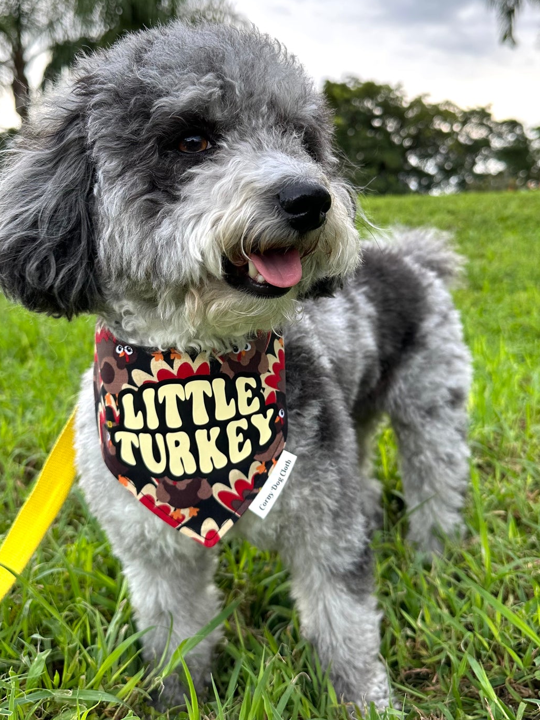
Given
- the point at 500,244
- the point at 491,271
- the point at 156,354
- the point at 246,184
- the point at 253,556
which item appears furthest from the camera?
the point at 500,244

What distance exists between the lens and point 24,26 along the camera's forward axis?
12.5 meters

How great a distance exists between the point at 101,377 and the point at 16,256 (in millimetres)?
443

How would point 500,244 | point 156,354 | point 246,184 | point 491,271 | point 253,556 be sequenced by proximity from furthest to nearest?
point 500,244 > point 491,271 > point 253,556 > point 156,354 > point 246,184

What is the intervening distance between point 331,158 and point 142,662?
1748 mm

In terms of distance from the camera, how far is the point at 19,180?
6.08 ft

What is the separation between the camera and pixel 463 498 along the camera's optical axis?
2970 mm

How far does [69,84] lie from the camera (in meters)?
1.94

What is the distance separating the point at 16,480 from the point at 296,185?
2.15 m

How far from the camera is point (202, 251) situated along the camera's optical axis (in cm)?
159

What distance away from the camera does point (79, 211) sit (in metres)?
1.78

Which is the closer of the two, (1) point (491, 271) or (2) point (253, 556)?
(2) point (253, 556)

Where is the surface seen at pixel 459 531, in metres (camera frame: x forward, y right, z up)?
(2.87, 0.79, -0.71)

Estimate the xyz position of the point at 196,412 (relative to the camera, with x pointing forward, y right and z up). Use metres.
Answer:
(2.00, -0.22, -0.15)

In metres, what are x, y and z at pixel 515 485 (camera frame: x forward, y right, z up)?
(3.00, 1.08, -0.55)

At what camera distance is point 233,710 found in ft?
6.54

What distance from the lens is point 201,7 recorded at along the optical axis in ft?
38.1

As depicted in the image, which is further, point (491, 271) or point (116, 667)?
point (491, 271)

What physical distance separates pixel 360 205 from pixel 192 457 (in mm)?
1054

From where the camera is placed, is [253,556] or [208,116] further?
[253,556]

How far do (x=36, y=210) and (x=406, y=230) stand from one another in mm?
2354

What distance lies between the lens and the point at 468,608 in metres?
2.32

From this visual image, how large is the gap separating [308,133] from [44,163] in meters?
0.78
